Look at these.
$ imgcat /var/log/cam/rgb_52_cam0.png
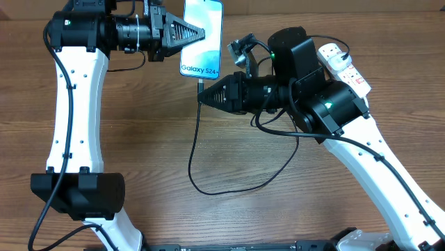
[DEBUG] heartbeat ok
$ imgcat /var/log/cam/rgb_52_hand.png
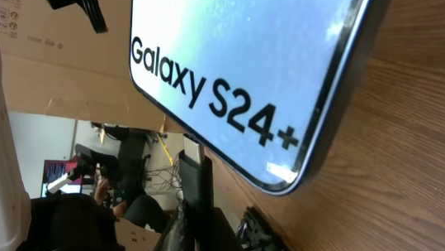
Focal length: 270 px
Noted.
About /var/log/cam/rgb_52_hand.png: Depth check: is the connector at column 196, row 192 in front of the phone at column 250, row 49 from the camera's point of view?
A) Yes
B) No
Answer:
B
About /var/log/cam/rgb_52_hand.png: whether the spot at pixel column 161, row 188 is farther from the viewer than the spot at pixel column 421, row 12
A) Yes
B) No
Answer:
A
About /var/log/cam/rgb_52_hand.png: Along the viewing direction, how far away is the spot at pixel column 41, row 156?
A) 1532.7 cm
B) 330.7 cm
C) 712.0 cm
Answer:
B
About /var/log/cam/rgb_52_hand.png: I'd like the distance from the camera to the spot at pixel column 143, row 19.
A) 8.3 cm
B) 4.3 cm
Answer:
A
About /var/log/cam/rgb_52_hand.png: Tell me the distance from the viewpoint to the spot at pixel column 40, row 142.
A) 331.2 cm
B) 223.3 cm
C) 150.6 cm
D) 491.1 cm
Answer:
A
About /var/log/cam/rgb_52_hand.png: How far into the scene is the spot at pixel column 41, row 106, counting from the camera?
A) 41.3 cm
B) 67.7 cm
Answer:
B
